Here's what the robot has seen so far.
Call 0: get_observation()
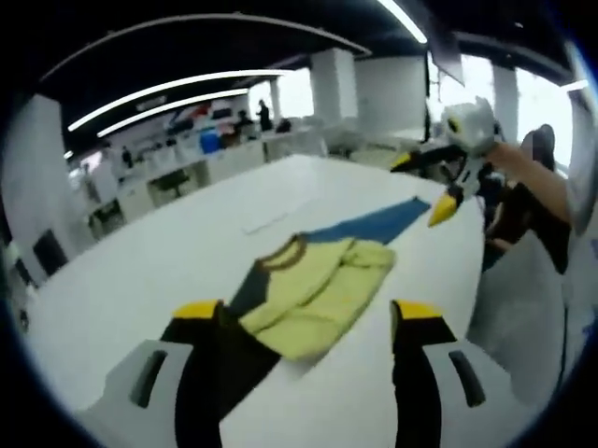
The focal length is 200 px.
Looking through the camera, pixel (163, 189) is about 2.5 m away.
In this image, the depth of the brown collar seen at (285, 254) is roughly 0.5 m.
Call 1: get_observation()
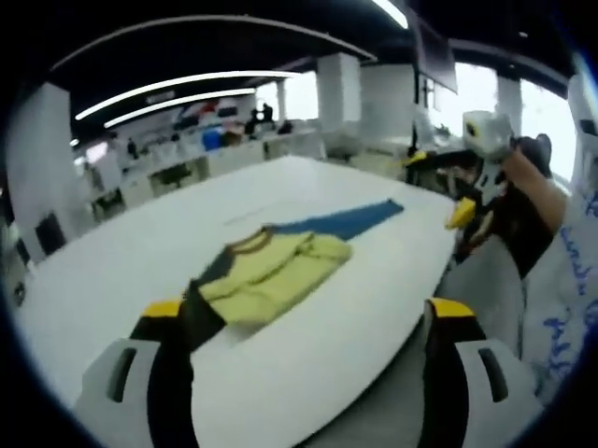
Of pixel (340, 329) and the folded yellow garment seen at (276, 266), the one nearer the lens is pixel (340, 329).
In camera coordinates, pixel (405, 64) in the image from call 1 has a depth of 3.2 m.
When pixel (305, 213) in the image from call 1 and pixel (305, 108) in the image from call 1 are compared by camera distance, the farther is pixel (305, 108) in the image from call 1.
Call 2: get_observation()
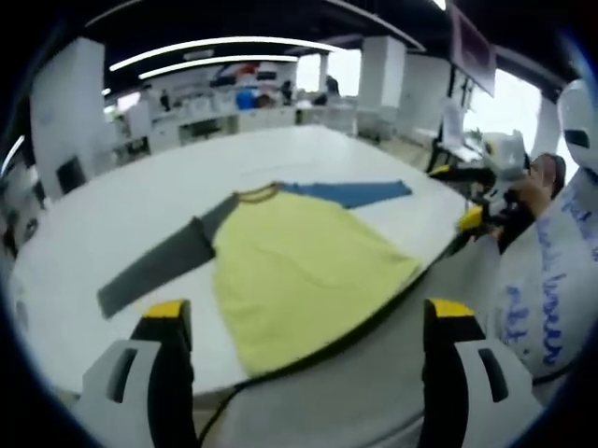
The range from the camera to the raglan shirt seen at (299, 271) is 0.4 m.
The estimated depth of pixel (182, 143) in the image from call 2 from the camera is 2.1 m.
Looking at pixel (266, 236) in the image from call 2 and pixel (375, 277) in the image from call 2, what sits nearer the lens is pixel (375, 277) in the image from call 2.
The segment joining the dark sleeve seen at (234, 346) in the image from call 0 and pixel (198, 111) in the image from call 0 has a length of 6.7 m.
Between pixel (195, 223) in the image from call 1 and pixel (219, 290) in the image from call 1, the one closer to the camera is pixel (219, 290) in the image from call 1.
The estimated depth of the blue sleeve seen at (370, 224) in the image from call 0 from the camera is 0.5 m.
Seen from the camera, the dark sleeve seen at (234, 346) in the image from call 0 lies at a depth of 0.3 m.
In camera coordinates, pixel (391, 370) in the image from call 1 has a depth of 0.2 m.
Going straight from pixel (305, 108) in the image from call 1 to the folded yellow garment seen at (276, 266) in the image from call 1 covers 5.7 m.
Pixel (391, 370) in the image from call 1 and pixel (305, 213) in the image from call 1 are 0.5 m apart.
